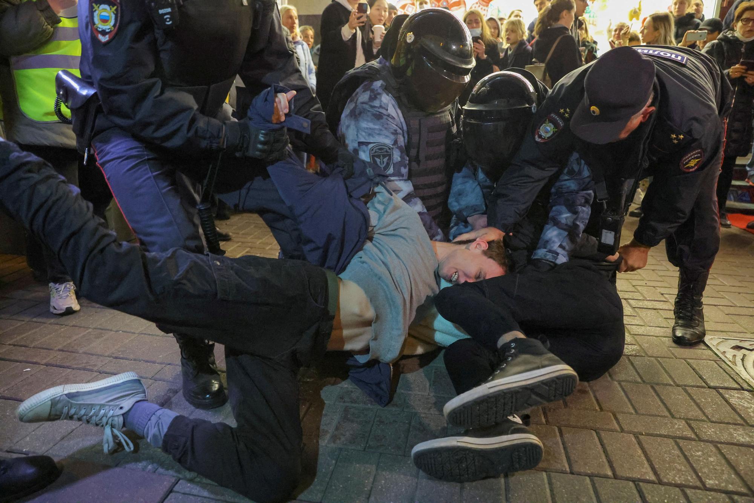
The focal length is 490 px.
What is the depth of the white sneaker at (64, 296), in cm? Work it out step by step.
Edge pixels: (64, 282), (64, 315)
Real span across the view ≈ 21.0 cm
Span in the image = 315 − 282 = 33 px
Distance from the camera = focal length × real span ÷ span in the image = 490 × 21.0 ÷ 33 = 311.8 cm
